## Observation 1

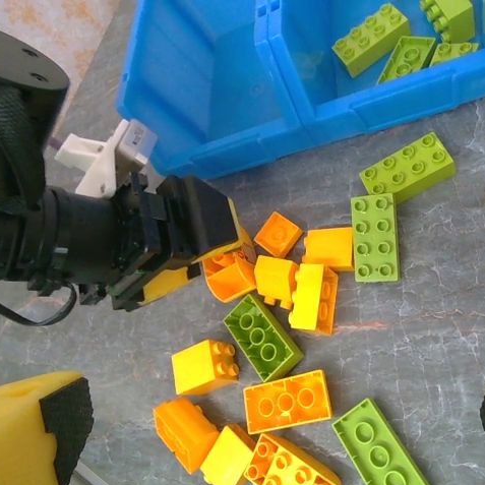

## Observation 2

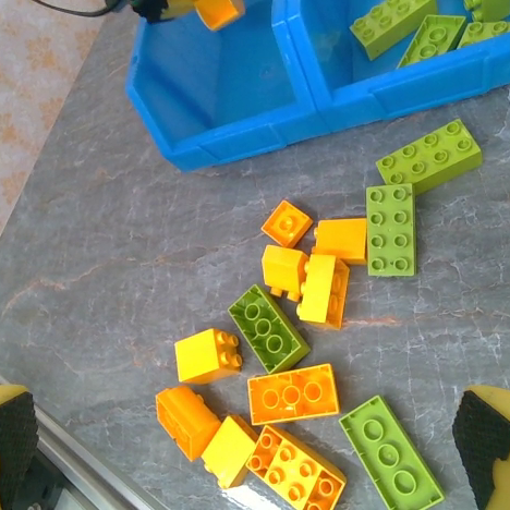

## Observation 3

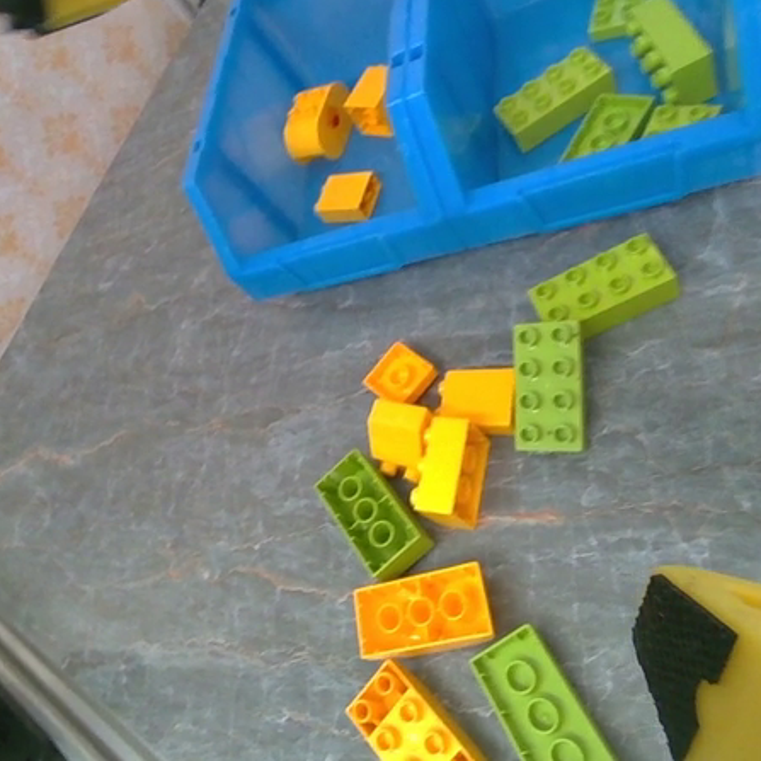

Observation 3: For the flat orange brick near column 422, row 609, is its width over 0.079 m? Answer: no
